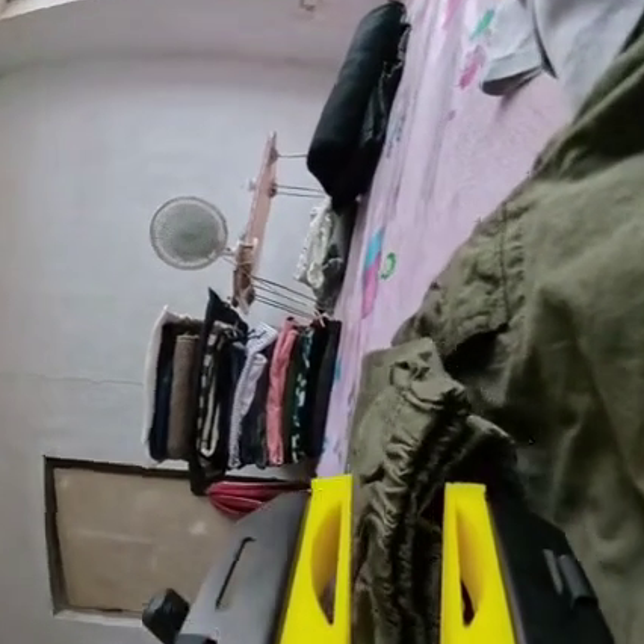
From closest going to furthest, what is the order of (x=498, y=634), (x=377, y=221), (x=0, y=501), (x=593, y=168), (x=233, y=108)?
(x=498, y=634)
(x=593, y=168)
(x=377, y=221)
(x=0, y=501)
(x=233, y=108)

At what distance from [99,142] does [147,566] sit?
94.05 inches

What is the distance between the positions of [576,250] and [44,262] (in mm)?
2547

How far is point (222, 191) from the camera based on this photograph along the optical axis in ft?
7.586

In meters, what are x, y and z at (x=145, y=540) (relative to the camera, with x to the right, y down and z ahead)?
(-1.014, 1.113, 2.034)

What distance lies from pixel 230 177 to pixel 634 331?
7.993 ft

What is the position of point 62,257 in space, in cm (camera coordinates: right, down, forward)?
(-136.8, -43.1, 213.3)

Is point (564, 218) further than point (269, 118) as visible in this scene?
No

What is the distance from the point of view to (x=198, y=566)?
2.064 meters

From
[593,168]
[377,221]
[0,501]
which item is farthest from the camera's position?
[0,501]

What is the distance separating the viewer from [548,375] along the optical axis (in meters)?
0.143

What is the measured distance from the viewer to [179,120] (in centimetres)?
235.9

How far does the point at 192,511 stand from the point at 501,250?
2.316 meters

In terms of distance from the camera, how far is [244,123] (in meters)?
2.402

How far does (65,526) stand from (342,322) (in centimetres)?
198.1

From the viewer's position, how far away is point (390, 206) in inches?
31.09

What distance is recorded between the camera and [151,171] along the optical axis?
228.0 cm

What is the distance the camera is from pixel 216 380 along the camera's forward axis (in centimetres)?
111.2

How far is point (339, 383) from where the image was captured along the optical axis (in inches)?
40.14

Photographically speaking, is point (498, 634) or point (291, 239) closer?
point (498, 634)

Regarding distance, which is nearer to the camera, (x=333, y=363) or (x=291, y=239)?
(x=333, y=363)

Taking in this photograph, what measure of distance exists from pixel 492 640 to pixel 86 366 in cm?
236.2

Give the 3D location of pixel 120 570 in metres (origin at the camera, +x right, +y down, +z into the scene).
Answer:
(-1.198, 1.282, 1.981)
